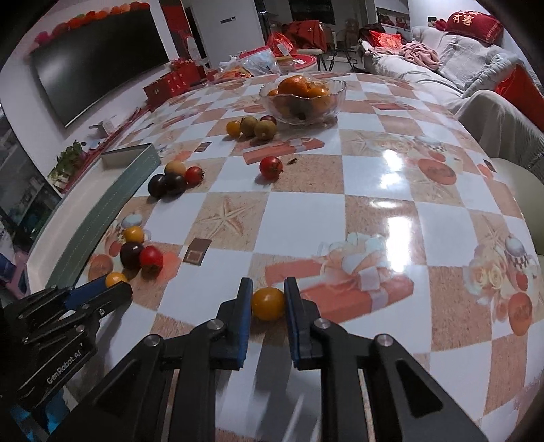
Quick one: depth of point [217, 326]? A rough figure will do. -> 8 centimeters
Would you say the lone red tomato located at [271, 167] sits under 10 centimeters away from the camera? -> no
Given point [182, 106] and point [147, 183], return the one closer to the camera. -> point [147, 183]
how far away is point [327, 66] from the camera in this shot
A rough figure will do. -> 209 centimeters
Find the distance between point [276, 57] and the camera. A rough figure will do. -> 78 centimeters
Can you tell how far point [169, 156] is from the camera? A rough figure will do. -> 28 centimeters
